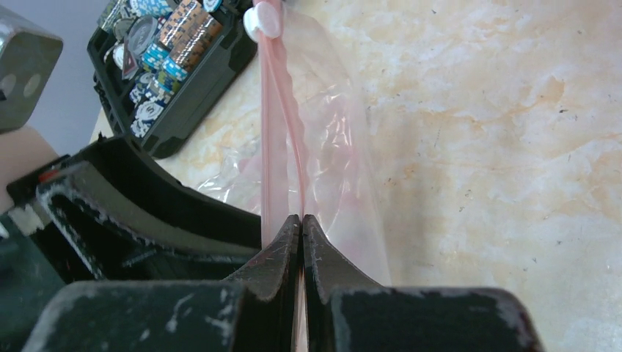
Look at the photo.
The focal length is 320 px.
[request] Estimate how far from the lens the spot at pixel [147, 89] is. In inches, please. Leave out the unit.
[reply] 15
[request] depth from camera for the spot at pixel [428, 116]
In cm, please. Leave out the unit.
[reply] 27
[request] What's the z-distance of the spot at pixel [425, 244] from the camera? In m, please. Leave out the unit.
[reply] 0.24
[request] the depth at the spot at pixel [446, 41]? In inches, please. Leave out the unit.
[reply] 11
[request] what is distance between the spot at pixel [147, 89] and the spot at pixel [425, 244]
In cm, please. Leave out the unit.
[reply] 36
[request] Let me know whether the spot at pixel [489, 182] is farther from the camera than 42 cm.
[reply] nope
